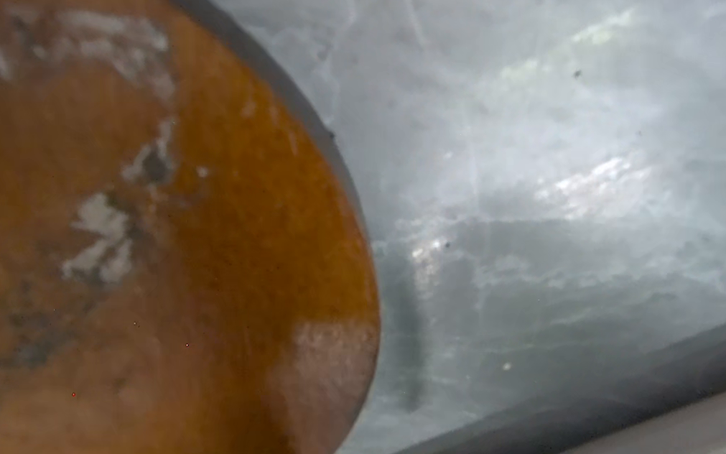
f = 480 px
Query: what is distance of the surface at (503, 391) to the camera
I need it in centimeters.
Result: 10.5
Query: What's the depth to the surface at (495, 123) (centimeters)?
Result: 7.5
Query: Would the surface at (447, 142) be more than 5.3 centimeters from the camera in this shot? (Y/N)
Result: Y.
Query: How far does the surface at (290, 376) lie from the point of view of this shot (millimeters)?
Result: 82
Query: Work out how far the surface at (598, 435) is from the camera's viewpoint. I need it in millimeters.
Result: 115
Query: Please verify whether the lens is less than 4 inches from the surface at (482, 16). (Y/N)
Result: Y.
